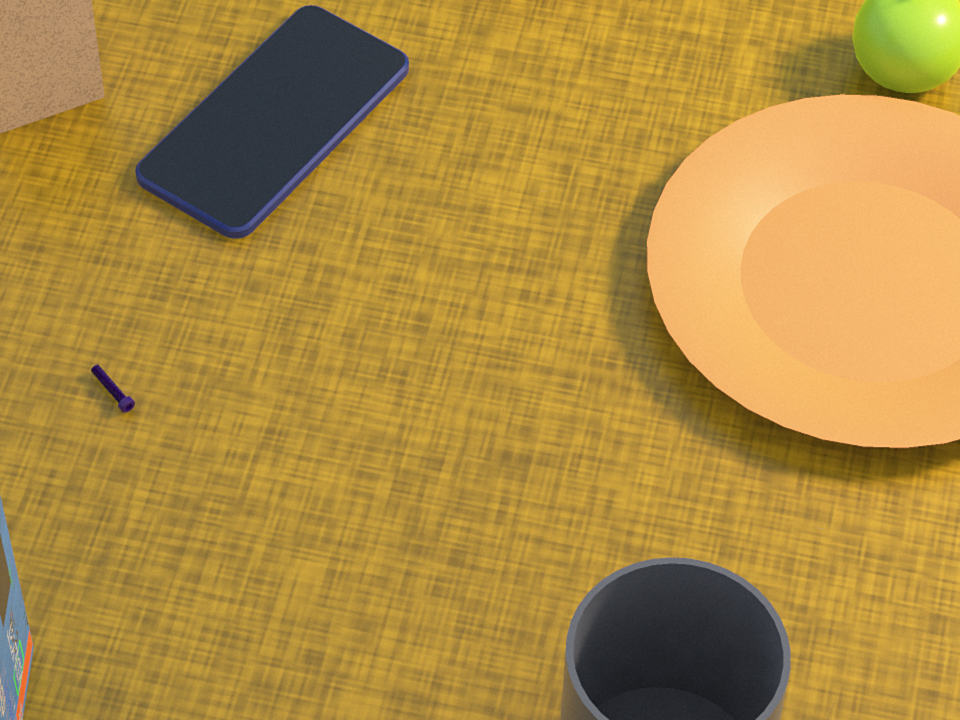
distance camera to the bolt located at x=113, y=389 (m)	1.35
range to the phone located at x=272, y=121 (m)	1.44
the spot at x=765, y=623 depth (m)	1.17
the spot at x=8, y=117 distance to camera (m)	1.44
